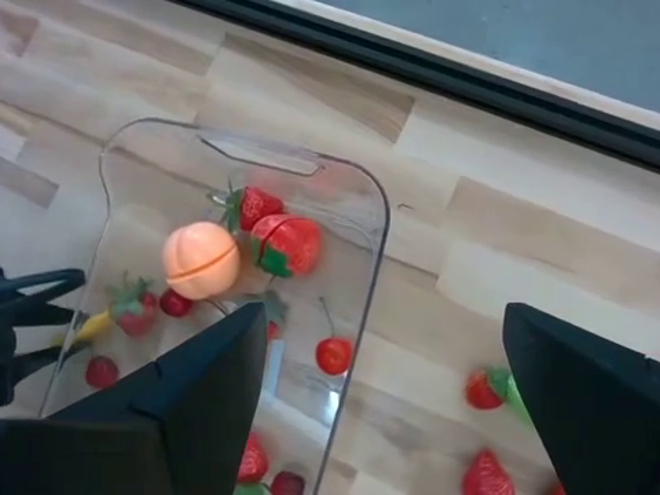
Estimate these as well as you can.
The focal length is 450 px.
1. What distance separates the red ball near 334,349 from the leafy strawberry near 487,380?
0.103 metres
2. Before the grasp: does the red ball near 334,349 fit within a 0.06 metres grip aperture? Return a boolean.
True
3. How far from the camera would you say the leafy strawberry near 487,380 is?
0.292 metres
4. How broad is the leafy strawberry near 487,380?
0.025 metres
